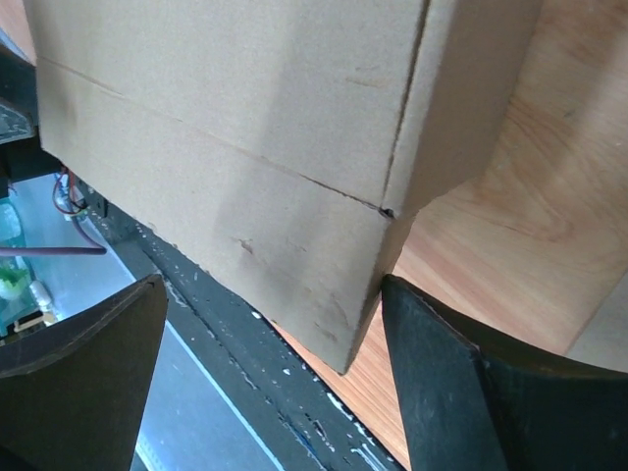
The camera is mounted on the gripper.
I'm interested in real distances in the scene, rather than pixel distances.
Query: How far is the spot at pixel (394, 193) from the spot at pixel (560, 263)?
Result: 7.7 centimetres
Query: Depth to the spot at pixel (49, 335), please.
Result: 8.5 centimetres
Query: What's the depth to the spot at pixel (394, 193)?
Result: 11.1 centimetres
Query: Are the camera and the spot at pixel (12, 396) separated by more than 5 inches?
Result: no
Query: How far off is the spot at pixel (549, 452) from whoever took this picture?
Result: 6.3 centimetres
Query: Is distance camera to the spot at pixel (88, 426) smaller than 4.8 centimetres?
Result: no
